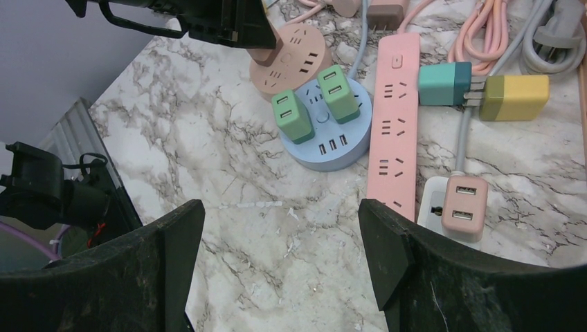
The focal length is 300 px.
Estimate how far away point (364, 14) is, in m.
0.384
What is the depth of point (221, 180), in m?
0.398
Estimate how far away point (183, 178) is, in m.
0.428
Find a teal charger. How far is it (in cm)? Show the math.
Location: (443, 77)
Endpoints: (445, 63), (445, 105)
Apparent size = 105 − 63 = 42 px
Physical size ≈ 4.1 cm
Depth = focal length × physical size ÷ apparent size = 300 × 4.1 ÷ 42 = 29.3 cm
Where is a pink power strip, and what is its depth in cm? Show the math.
Location: (394, 124)
Endpoints: (371, 125), (416, 127)
Apparent size = √((416 − 371)² + (127 − 125)²) = 45 px
Physical size ≈ 4.2 cm
Depth = focal length × physical size ÷ apparent size = 300 × 4.2 ÷ 45 = 28.0 cm
